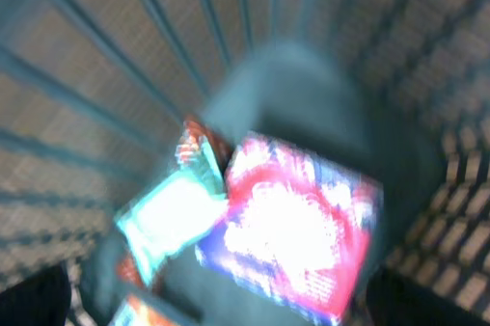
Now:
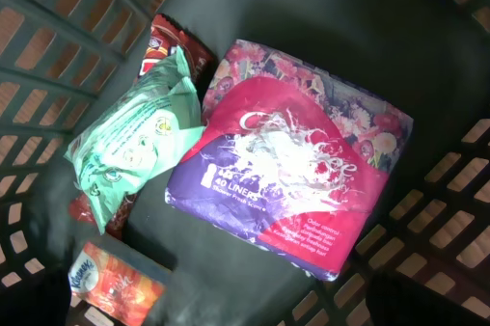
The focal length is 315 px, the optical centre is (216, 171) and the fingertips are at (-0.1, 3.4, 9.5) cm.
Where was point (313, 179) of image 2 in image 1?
[311, 239]
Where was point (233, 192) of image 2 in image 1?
[250, 251]
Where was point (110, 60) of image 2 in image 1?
[152, 151]
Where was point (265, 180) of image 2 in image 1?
[274, 242]
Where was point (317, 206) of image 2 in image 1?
[317, 262]
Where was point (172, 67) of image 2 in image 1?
[203, 159]
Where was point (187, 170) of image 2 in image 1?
[214, 234]
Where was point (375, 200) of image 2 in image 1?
[363, 253]
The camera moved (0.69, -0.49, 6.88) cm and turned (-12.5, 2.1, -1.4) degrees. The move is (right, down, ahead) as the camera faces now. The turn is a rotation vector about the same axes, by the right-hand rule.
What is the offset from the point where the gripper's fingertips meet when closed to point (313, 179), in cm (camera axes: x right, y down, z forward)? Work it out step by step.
Same point in image 1: (311, 239)
Lens distortion: small
Corrected for the turn = (311, 239) rotated by (12.5, -2.1, 1.4) degrees = (296, 171)
Disparity in x = 296 - 313 = -17 px
Pixels from centre = 296 - 216 = 80 px
Depth = (focal length * move right - pixels from centre * move ahead) / disparity = (315 * 0.69 - 80 * 6.88) / (-17) = (217.35 - 550.4) / (-17) = -333.05 / (-17) = 19.6 cm
Right of the camera = (x - centre x) * depth / focal length = (313 - 216) * 19.6 / 315 = 6.0 cm
Down from the camera = (y - centre y) * depth / focal length = (179 - 171) * 19.6 / 315 = 0.5 cm
From the fingertips = (right, down, depth) - fingertips = (6.0, 0.5, 19.6) - (-0.1, 3.4, 9.5) = (6.1, -2.9, 10.1) cm
Would the fingertips close on that exact spot? no
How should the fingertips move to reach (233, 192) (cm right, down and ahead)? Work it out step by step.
Same point in image 1: (250, 251)
Lens distortion: small
Corrected for the turn = (250, 251) rotated by (12.5, -2.1, 1.4) degrees = (236, 181)
Disparity in y = 181 - 192 = -11 px
Pixels from centre = 181 - 171 = 10 px
Depth = (focal length * move down - pixels from centre * move ahead) / disparity = (315 * (-0.49) - 10 * 6.88) / (-11) = (-154.35 - 68.8) / (-11) = -223.15 / (-11) = 20.3 cm
Right of the camera = (x - centre x) * depth / focal length = (233 - 216) * 20.3 / 315 = 1.1 cm
Down from the camera = (y - centre y) * depth / focal length = (192 - 171) * 20.3 / 315 = 1.4 cm
From the fingertips = (right, down, depth) - fingertips = (1.1, 1.4, 20.3) - (-0.1, 3.4, 9.5) = (1.2, -2.0, 10.8) cm
Would the fingertips close on that exact spot? no
